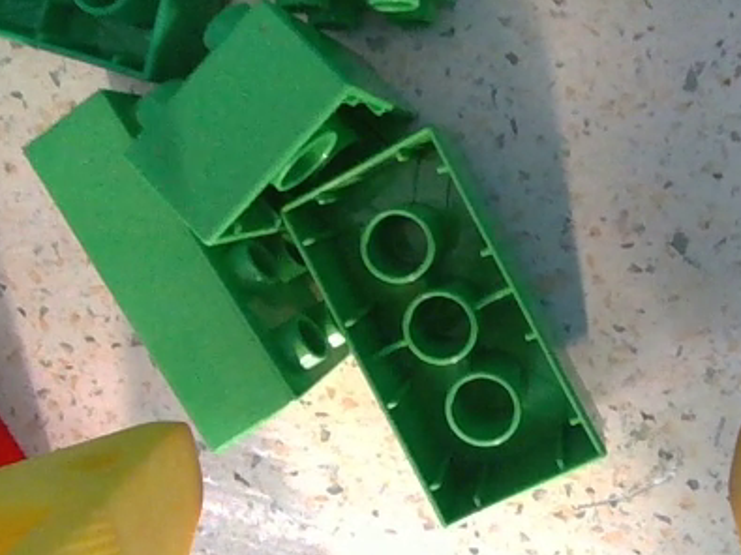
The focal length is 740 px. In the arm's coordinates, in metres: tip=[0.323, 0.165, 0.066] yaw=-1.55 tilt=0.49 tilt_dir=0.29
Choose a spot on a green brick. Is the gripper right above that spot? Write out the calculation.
Green brick: at (231, 319)
Going straight down, the gripper lands at: (491, 390)
Error right in the image ≈ -0.043 m
Error up in the image ≈ 0.014 m
Image right, in the arm's axes = (cos(yaw), sin(yaw)) = (cos(-1.55), sin(-1.55)) = (0.021, -1.000)
Image up, in the arm's axes = (-sin(yaw), cos(yaw)) = (1.000, 0.021)
Move = error right × image right + error up × image up = -0.043 × (0.021, -1.000) + 0.014 × (1.000, 0.021) = (0.013, 0.043) m
New position = tip + move = (0.323, 0.165) + (0.013, 0.043) = (0.336, 0.208) m
Distance to move = √(0.013² + 0.043²) = 0.045 m
Lined up (within 0.02 m)? 0.045 ≥ 0.02, so no
